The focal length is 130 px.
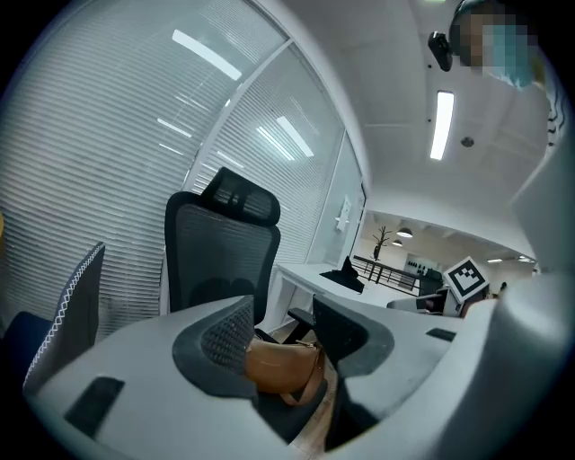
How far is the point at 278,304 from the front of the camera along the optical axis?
3.847ft

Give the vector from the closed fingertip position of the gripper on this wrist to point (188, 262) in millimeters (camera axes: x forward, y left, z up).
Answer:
(289, 342, -58)

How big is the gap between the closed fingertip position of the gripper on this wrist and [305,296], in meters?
1.70

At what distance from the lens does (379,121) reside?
176.4 centimetres

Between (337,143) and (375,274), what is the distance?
10.560 ft

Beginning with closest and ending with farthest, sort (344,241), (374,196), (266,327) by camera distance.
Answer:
(266,327)
(344,241)
(374,196)

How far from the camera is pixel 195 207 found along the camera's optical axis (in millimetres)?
422

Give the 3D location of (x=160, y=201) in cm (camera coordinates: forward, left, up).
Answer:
(40.3, 47.9, 10.9)

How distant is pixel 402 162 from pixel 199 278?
13.297 ft

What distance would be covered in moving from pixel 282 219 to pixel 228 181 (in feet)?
1.70

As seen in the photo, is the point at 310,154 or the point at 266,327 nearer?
the point at 310,154

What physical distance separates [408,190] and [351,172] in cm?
219.5

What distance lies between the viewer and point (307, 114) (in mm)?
868

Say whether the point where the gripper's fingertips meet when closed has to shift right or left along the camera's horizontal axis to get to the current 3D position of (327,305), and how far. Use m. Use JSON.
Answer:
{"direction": "right", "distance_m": 0.022}

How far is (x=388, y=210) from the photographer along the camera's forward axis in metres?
2.84

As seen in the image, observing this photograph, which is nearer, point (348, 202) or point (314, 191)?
point (314, 191)

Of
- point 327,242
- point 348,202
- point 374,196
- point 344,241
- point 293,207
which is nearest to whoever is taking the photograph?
point 293,207

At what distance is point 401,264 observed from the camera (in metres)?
4.19

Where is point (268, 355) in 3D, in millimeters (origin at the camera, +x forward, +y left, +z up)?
(329, 56, -385)

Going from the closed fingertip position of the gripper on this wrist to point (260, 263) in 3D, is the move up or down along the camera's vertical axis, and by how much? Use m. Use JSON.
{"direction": "down", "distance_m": 0.113}

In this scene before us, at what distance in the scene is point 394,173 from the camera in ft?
9.18

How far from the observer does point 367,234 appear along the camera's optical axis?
4047 millimetres

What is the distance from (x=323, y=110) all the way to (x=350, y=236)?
226.9cm

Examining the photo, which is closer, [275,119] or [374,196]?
[275,119]

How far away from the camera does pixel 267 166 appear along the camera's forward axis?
0.74 metres

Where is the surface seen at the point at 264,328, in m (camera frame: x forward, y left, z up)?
(1.122, 0.207, -0.934)

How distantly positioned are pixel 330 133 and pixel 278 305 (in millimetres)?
1762
